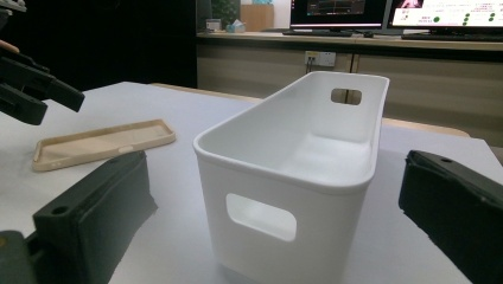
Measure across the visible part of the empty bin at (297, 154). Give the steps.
Real size ~ 9.0 cm
Opposite edges: (201, 177), (371, 177)
Size in the image = 371 - 201 = 170 px
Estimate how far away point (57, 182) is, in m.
0.279
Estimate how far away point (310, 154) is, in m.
0.333
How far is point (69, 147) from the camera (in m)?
0.357
